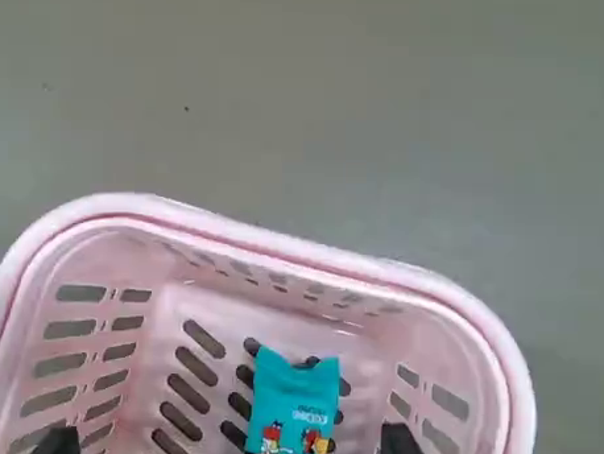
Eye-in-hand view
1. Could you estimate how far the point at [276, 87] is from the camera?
Approximately 348 mm.
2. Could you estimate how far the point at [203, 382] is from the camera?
Approximately 320 mm.
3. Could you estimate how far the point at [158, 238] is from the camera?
Approximately 190 mm.
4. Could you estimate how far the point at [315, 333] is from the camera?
Approximately 323 mm.
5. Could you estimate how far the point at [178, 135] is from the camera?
Approximately 343 mm.
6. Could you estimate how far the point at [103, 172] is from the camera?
Approximately 340 mm.
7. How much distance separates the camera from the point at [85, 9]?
Approximately 355 mm.
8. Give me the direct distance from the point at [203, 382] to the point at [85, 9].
Approximately 271 mm.
